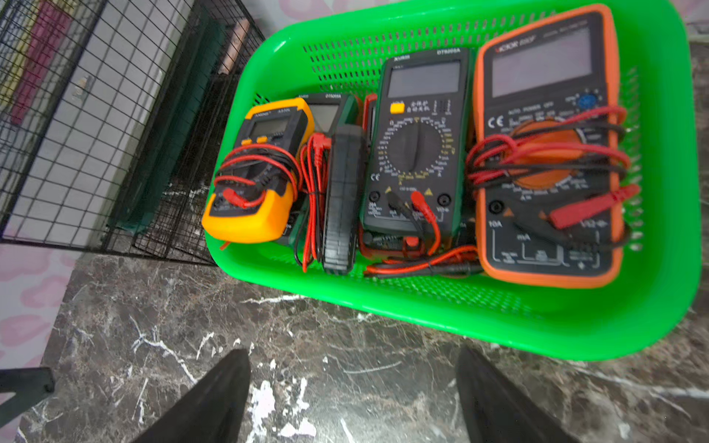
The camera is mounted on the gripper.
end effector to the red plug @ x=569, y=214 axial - 73 mm
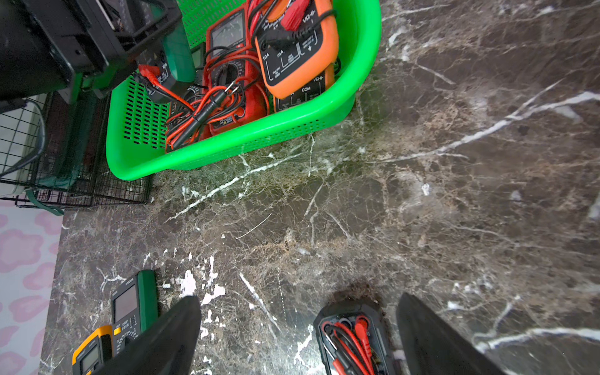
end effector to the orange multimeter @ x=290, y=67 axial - 148 mm
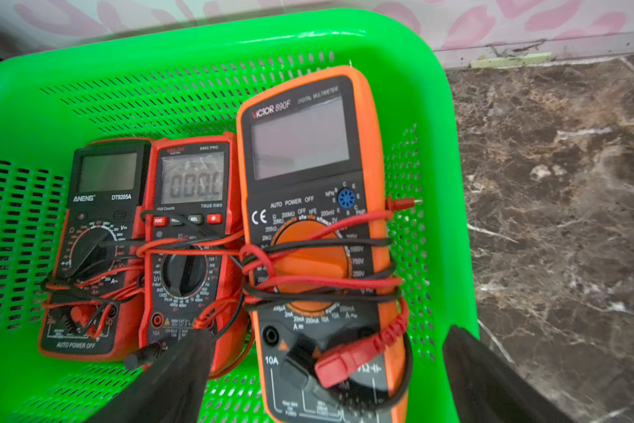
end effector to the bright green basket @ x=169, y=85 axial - 154 mm
